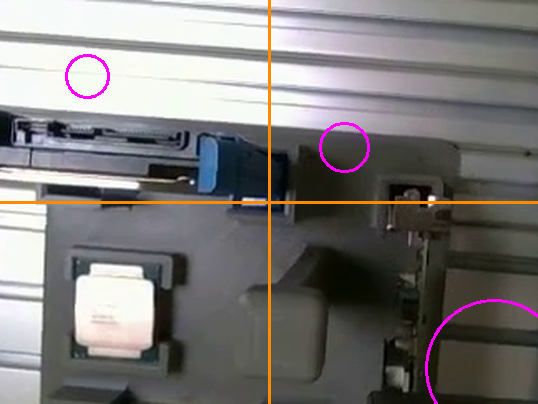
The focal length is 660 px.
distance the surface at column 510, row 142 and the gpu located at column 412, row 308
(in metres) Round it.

I'd say 0.12m.

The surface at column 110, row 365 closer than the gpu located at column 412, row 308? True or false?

False.

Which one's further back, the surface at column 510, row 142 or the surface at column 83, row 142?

The surface at column 510, row 142, by depth.

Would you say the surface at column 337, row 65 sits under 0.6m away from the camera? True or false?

True.

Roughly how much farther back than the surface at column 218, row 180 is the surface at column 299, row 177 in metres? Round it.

Roughly 0.13m.

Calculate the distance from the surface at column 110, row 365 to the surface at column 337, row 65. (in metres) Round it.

Best guess: 0.20m.

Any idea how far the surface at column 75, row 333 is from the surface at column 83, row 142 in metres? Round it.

Around 0.18m.

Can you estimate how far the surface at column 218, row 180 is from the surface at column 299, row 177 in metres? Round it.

Somewhere around 0.13m.

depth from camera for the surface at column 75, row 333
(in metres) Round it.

About 0.35m from the camera.

